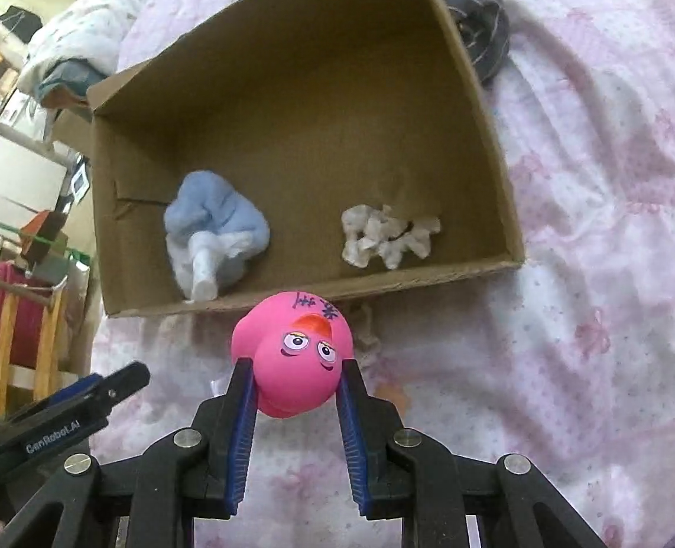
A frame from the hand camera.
**Out of the pink toy duck at (295, 360) and the point at (223, 164), which is closer in?**
The pink toy duck at (295, 360), I think.

**Quick one: depth of the spot at (380, 96)? Report lengths in m.**
It's roughly 0.241m from the lens.

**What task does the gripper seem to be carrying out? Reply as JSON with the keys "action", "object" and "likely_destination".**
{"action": "pick and place", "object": "pink rubber toy", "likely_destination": "cardboard box"}

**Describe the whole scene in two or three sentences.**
A black gripper with blue pads holds a pink rubber toy with an orange beak and a grumpy-looking face, just in front of an open cardboard box. Inside the box are a soft light blue and white bundle and some crumpled white material. The box sits on pale bedding with a pink pattern, and a cluttered floor is visible at the left.

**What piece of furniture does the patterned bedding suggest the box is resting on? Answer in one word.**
Bed

**Is the camera more than 0.63m away from the point at (252, 185)?**
nope

**is the point at (164, 336) behind the point at (259, 483) depth-wise**
yep

